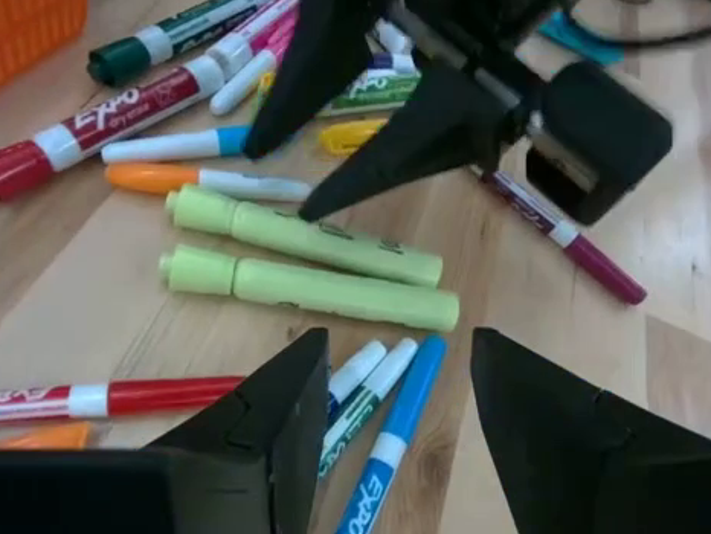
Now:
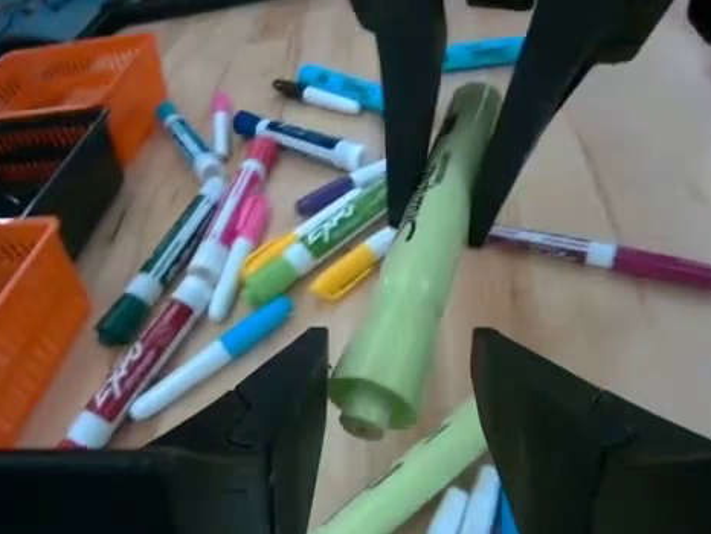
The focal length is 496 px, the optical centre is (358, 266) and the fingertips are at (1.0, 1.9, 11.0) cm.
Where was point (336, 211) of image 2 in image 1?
[369, 78]
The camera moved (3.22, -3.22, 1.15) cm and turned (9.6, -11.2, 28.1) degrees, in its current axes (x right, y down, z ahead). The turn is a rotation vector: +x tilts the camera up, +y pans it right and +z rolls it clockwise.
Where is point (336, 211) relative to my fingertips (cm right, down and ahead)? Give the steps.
In image 1: (369, 78)
Lens distortion: small
Without the rotation = (369, 78) rotated by (-9.6, 11.2, -28.1) degrees = (393, 158)
Parallax in x = 393 - 336 = 57 px
Pixels from centre = 393 - 358 = 35 px
Depth = (focal length × move right - pixels from centre × move ahead) / parallax = (496 × 3.22 - 35 × 1.15) / 57 = (1597.12 - 40.25) / 57 = 1556.87 / 57 = 27.3 cm
Right of the camera = (x - centre x) × depth / focal length = (336 - 358) × 27.3 / 496 = -1.2 cm
Down from the camera = (y - centre y) × depth / focal length = (211 - 266) × 27.3 / 496 = -3.0 cm
Offset = (right, down, depth) - fingertips = (-1.2, -3.0, 27.3) - (1.0, 1.9, 11.0) = (-2.2, -4.9, 16.3) cm
Is that point where the fingertips would close? no
